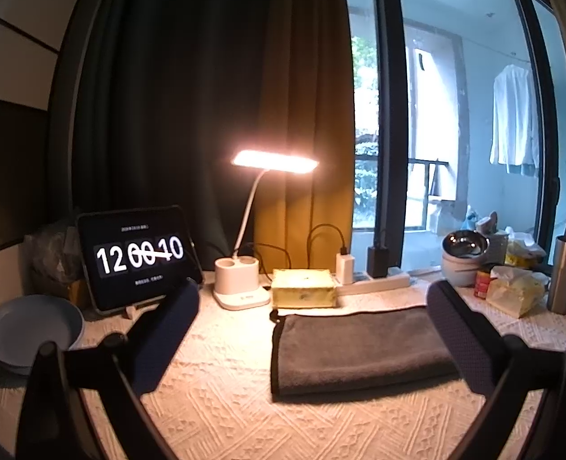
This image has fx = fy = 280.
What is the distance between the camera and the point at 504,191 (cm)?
162.5 cm.
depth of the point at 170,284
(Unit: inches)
20.1 in.
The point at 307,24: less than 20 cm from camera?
No.
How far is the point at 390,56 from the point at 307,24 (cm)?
30.8 cm.
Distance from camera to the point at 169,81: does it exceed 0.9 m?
No.
